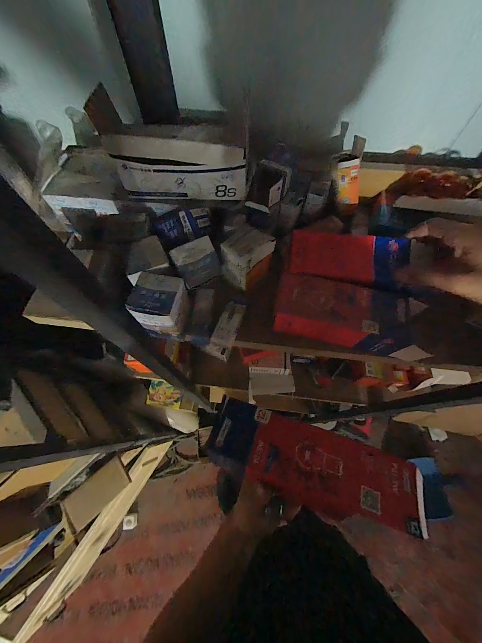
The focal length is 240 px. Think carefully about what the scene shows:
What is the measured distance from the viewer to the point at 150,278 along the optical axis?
0.254 metres

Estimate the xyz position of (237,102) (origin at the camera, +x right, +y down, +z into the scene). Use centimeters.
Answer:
(-0.5, -30.6, 33.1)

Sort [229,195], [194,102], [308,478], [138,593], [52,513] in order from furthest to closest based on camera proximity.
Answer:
[138,593] > [52,513] > [194,102] > [229,195] > [308,478]

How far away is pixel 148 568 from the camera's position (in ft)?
3.698

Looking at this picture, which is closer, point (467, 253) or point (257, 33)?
point (467, 253)

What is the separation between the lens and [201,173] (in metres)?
0.267

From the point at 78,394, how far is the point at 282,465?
0.746m

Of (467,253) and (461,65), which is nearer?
(467,253)

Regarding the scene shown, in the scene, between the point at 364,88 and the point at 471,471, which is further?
the point at 471,471

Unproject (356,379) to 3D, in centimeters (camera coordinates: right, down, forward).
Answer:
(28.6, 14.3, 58.7)

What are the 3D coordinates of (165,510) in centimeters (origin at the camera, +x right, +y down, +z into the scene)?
(-39.4, 98.1, 123.3)

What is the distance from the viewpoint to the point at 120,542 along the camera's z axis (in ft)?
3.742

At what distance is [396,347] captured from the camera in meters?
0.266

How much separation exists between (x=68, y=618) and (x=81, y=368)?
3.886ft

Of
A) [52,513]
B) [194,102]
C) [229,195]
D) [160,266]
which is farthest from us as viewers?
[52,513]

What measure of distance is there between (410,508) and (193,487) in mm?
1368

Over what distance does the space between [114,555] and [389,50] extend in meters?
1.838

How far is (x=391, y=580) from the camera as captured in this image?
44.10 inches

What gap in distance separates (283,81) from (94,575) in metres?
1.820

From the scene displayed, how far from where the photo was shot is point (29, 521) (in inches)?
20.48

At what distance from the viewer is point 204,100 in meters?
0.330

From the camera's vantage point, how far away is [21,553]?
679mm

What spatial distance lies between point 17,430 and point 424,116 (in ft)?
2.865
